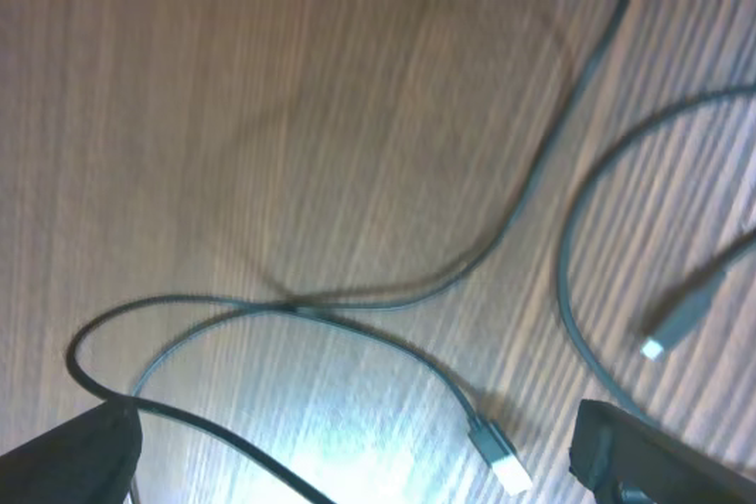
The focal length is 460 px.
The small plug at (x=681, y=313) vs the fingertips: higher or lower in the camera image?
The small plug at (x=681, y=313) is higher in the camera image.

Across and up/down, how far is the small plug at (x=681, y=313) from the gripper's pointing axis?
In the tool frame, pointing the fingers straight at the small plug at (x=681, y=313) calls for a shift of 122 millimetres to the right and 22 millimetres down.

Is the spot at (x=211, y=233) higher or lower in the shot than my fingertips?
The spot at (x=211, y=233) is higher in the shot.

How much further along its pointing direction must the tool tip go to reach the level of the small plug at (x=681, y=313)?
The approach-axis offset between the TCP and the small plug at (x=681, y=313) is 78 millimetres.

